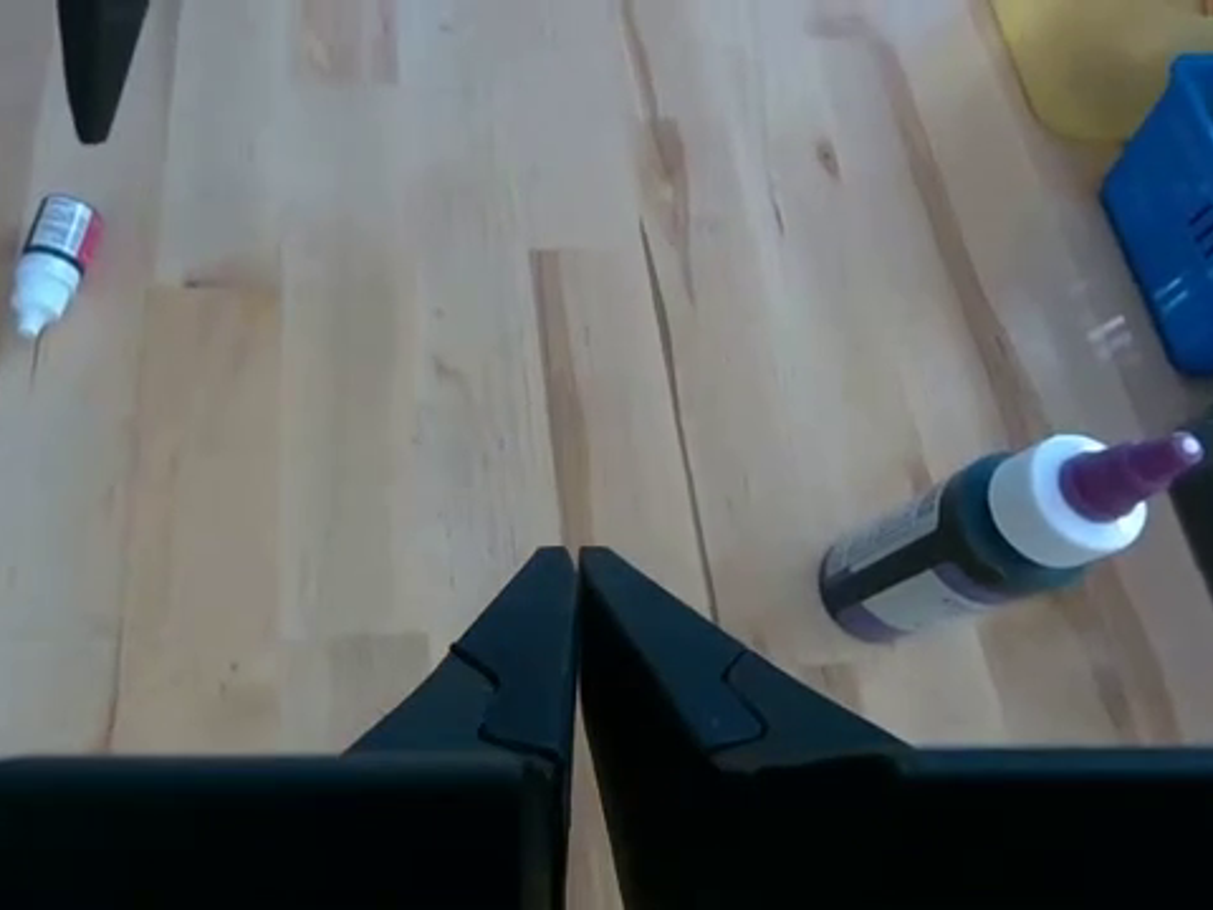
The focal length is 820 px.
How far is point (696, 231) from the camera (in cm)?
31.3
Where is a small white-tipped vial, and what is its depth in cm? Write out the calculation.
Position in the image: (66, 231)
Opposite edges: (22, 335), (79, 200)
Size in the image = √((79 - 22)² + (335 - 200)²) = 147 px
Actual size ≈ 4.9 cm
Distance = focal length · actual size / size in the image = 820 · 4.9 / 147 = 27.3 cm
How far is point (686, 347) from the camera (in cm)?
29.3
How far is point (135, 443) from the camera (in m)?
0.258
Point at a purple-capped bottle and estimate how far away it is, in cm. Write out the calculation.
Position in the image: (999, 539)
Opposite edges: (988, 456), (1036, 592)
Size in the image = √((1036 - 988)² + (592 - 456)²) = 144 px
Actual size ≈ 3.3 cm
Distance = focal length · actual size / size in the image = 820 · 3.3 / 144 = 18.8 cm
